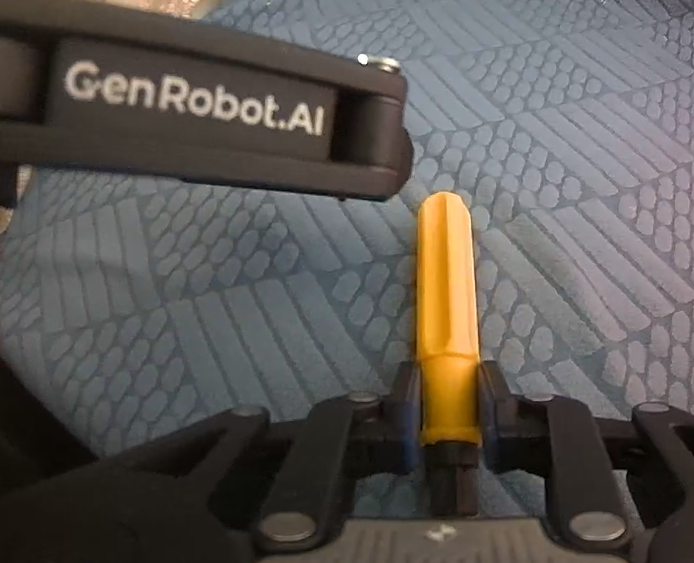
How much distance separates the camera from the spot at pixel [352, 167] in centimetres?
7.3 cm
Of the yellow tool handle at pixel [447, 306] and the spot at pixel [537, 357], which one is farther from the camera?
the spot at pixel [537, 357]
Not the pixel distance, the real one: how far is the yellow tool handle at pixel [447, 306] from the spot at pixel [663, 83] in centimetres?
20.7 cm
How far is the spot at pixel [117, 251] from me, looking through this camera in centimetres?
22.2 cm
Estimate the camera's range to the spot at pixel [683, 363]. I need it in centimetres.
16.4 cm
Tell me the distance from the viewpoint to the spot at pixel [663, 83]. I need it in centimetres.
23.7 cm
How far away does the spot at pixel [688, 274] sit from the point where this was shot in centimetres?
18.1 cm
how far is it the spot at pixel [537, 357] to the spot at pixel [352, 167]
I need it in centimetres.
12.8 cm
